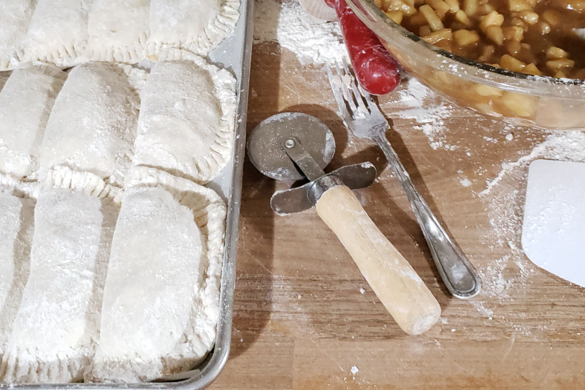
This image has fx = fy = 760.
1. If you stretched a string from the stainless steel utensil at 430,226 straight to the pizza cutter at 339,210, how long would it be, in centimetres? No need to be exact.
Approx. 6cm
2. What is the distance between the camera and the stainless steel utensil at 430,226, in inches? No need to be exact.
Approx. 20in
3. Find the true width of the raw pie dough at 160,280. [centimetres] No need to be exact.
Approx. 7cm
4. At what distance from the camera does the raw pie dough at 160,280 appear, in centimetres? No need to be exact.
Approx. 49cm
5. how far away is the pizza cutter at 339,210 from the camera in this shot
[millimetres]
Approx. 490mm
